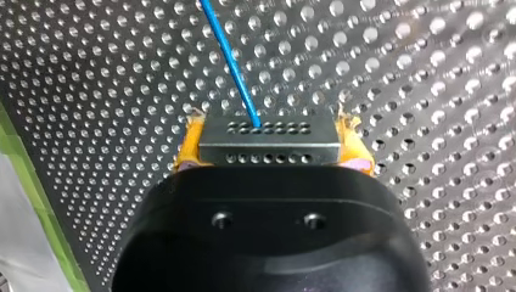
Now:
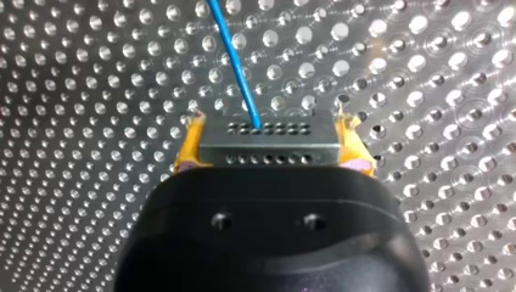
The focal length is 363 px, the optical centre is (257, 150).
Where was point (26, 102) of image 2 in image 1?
[115, 125]
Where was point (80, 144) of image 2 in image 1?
[158, 157]
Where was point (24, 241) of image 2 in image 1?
[108, 239]
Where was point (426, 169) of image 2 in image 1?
[451, 175]
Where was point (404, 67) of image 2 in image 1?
[427, 91]
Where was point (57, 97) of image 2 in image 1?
[141, 121]
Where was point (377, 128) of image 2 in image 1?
[407, 140]
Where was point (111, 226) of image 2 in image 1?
hidden
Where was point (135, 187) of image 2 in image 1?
hidden
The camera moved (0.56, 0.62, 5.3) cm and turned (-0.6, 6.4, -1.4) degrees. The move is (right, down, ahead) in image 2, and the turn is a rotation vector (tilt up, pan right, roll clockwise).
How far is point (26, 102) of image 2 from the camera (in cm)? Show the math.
In image 1: (115, 125)
Lens distortion: small
Corrected for the turn = (115, 125) rotated by (0.6, -6.4, 1.4) degrees = (67, 116)
Shift in x = 67 - 26 = 41 px
Pixels from centre = 67 - 257 = -190 px
Depth = (focal length × move right - pixels from centre × move ahead) / shift = (363 × 0.56 - (-190) × 5.3) / 41 = (203.28 - (-1007)) / 41 = 1210.28 / 41 = 29.5 cm
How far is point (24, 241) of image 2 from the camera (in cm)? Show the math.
In image 1: (108, 239)
Lens distortion: small
Corrected for the turn = (108, 239) rotated by (0.6, -6.4, 1.4) degrees = (56, 235)
Shift in x = 56 - 24 = 32 px
Pixels from centre = 56 - 257 = -201 px
Depth = (focal length × move right - pixels from centre × move ahead) / shift = (363 × 0.56 - (-201) × 5.3) / 32 = (203.28 - (-1065.3)) / 32 = 1268.58 / 32 = 39.6 cm
